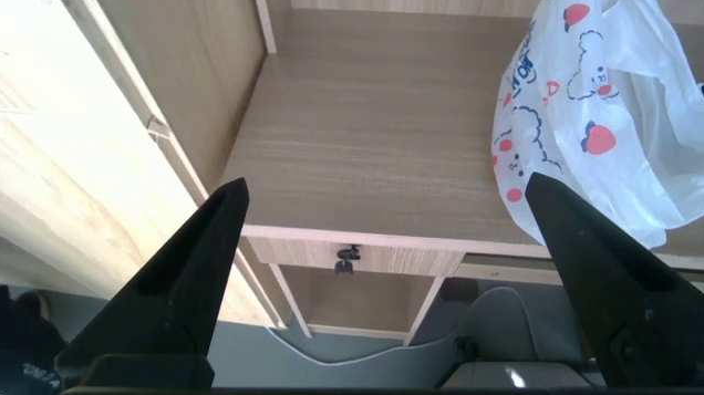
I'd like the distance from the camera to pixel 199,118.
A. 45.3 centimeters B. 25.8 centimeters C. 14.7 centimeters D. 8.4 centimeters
A
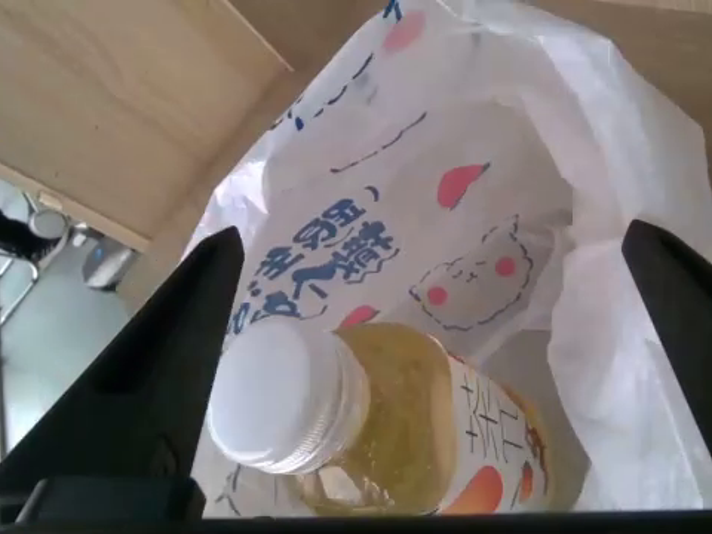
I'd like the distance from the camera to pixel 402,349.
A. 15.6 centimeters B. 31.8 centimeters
A
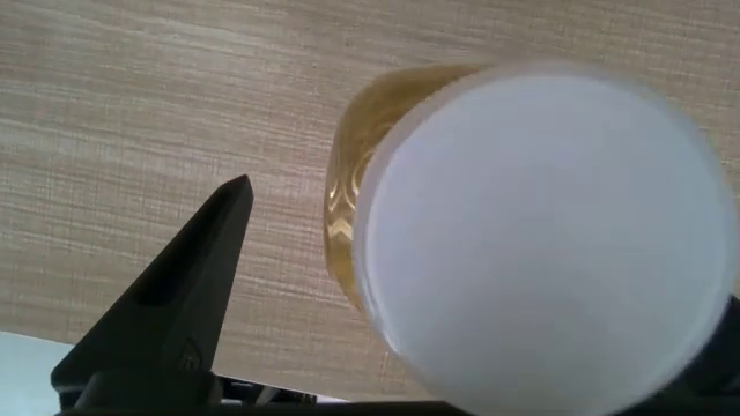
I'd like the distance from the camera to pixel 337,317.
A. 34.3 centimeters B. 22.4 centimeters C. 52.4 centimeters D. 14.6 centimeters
B
